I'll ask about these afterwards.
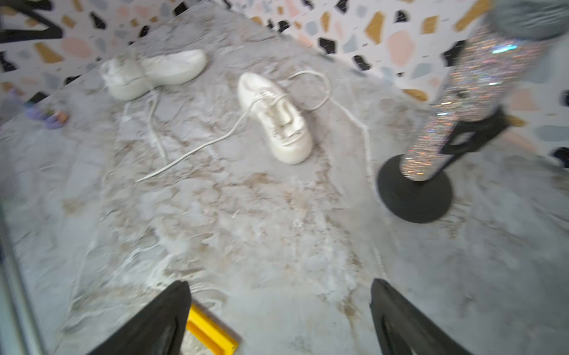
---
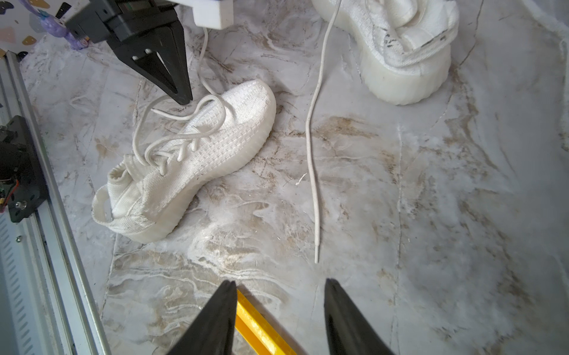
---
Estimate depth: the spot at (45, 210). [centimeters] 32.4 cm
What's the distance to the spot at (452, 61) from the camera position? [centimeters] 21.4 cm
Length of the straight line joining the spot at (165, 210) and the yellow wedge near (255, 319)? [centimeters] 14.4 cm
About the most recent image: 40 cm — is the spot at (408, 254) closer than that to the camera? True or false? true
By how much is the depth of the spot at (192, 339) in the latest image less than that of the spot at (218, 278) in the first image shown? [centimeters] 23.9 cm
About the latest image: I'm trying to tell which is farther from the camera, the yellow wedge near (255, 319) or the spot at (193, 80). the spot at (193, 80)
